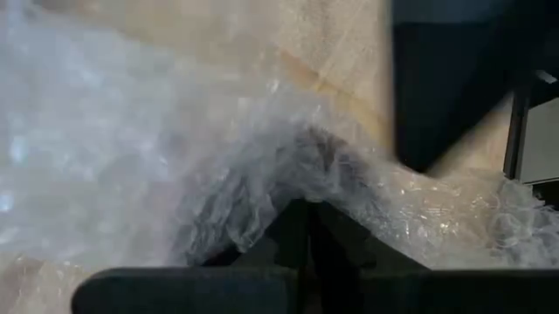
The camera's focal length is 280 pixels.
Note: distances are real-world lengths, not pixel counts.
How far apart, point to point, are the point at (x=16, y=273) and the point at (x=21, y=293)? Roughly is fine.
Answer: Approx. 11 millimeters
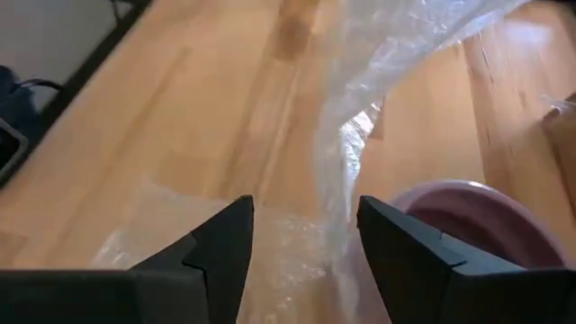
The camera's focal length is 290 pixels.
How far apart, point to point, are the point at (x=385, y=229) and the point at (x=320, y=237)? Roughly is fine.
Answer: Approx. 106 millimeters
